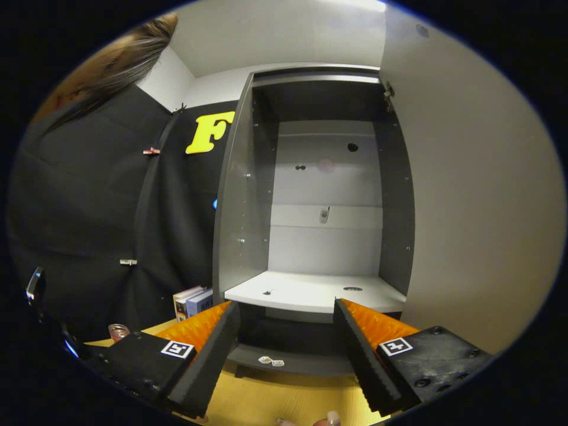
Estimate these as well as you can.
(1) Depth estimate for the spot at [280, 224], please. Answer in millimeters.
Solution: ~593 millimeters
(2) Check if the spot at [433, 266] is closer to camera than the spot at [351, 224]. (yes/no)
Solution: yes
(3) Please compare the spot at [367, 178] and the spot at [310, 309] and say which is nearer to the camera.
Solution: the spot at [310, 309]
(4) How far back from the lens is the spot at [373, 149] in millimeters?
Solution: ~567 millimeters
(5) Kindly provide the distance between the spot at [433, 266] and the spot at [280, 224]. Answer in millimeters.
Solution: ~455 millimeters
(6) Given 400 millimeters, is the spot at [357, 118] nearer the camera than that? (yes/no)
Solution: no
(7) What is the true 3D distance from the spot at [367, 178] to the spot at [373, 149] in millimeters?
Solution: ~132 millimeters
